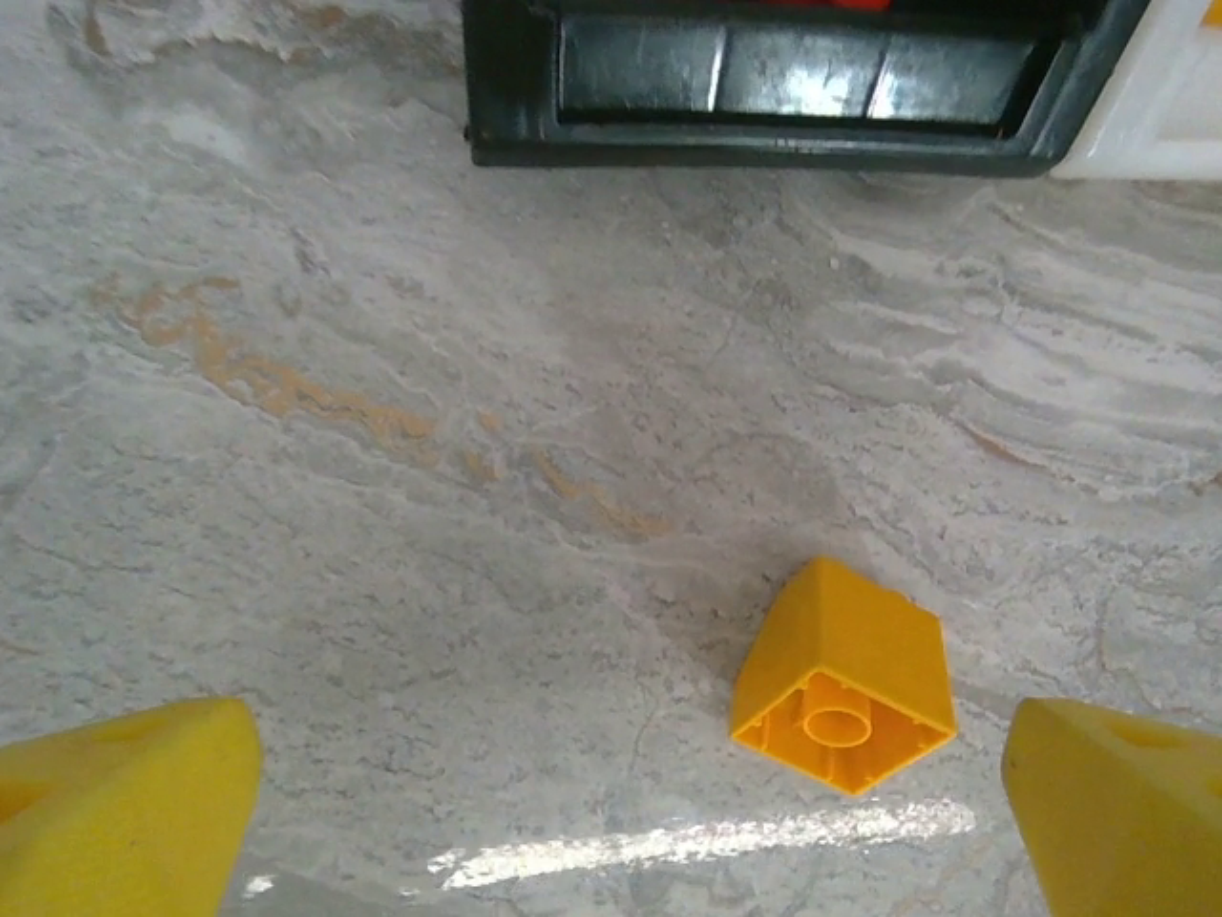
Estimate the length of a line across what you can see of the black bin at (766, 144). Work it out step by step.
True size ≈ 11.8 cm
Edges: (466, 88), (1102, 88)
Size in pixels = 1102 - 466 = 636 px
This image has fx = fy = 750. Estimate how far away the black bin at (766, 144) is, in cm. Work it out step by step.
Depth = focal length · true size / size in pixels = 750 · 11.8 / 636 = 13.9 cm
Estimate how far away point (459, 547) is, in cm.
15.6
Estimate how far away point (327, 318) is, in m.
0.15
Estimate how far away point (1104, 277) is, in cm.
18.8
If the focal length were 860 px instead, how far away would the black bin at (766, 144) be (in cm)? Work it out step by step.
Depth = focal length · true size / size in pixels = 860 · 11.8 / 636 = 16.0 cm
